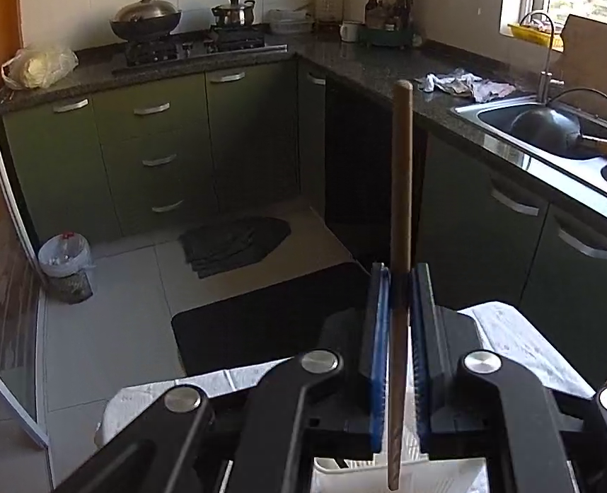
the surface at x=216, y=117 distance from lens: 5.6 ft.
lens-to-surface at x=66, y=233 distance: 5.6 ft.
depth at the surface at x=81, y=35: 5.7 ft.
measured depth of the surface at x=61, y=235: 5.5 ft.
